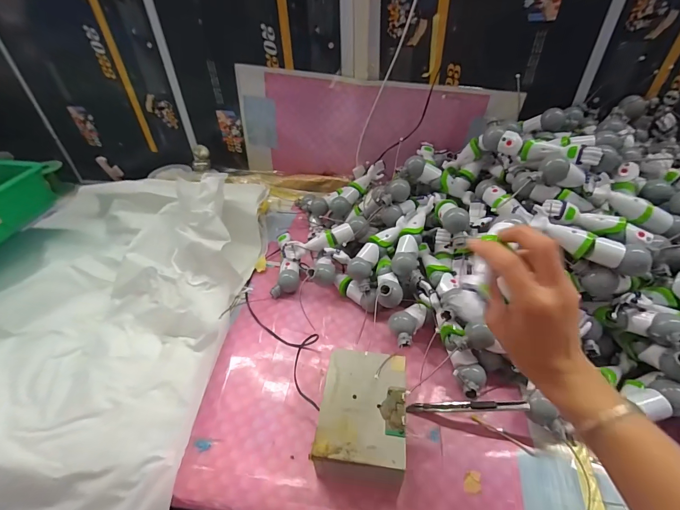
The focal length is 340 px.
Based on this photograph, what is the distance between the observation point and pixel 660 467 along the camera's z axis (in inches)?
9.45

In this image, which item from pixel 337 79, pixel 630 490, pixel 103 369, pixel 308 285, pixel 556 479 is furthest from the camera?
pixel 337 79

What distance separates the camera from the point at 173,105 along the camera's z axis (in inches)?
28.74

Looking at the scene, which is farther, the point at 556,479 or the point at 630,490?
the point at 556,479

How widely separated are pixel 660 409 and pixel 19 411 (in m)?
0.75

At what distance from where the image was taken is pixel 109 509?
35.5 cm

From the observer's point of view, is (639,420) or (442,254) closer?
(639,420)

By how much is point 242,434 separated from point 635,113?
767mm

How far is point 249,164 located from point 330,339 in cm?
48.7

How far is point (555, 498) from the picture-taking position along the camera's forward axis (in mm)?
347

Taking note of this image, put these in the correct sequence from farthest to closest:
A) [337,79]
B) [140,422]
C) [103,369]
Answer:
[337,79]
[103,369]
[140,422]

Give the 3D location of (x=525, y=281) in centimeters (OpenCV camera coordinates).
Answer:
(15.0, 2.1, 27.4)

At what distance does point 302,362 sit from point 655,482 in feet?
1.17

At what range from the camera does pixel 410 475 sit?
0.37 m

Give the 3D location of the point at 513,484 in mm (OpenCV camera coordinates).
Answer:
(182, 241, 356)

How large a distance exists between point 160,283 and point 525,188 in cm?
55.6

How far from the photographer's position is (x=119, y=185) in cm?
70.4

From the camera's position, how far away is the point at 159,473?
0.37m

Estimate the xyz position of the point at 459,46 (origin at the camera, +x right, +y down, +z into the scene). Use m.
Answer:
(0.251, -0.438, 0.714)

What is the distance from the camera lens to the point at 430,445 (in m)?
0.39

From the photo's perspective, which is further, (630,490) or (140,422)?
(140,422)

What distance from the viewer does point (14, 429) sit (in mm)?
407

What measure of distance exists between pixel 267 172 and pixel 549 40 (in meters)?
0.58
